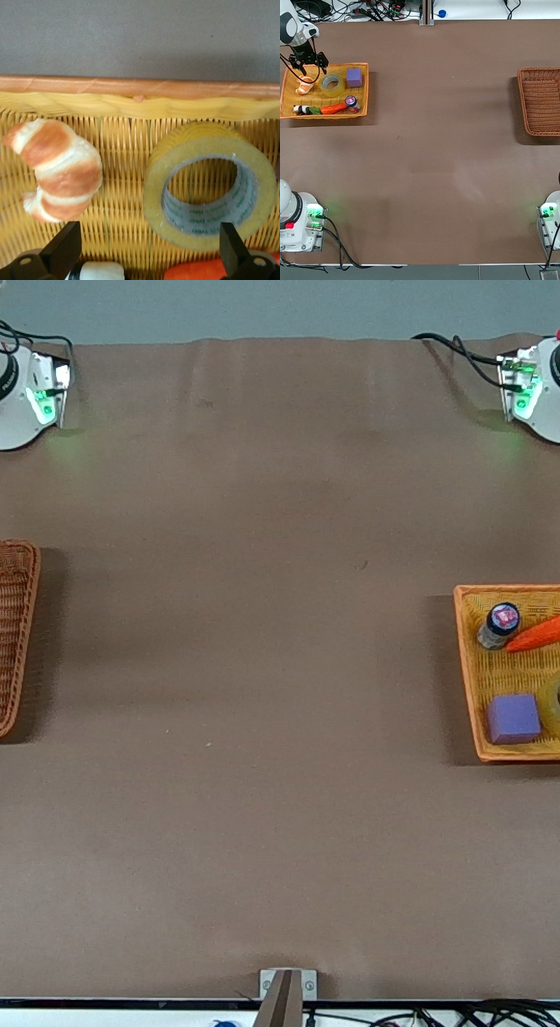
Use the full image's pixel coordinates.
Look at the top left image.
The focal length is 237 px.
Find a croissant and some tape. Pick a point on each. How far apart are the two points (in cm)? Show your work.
Croissant: pixel (57, 165), depth ≈ 18.5 cm
Tape: pixel (212, 136), depth ≈ 17.8 cm
Difference in the image plane ≈ 12.3 cm
Depth difference = 18.5 − 17.8 = 0.7 cm
Total distance = √(difference in the image plane² + depth difference²) = √(12.3² + 0.7²) = 12.3 cm
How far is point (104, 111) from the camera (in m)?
0.21
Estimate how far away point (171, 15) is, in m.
0.20
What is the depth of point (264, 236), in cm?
27.1
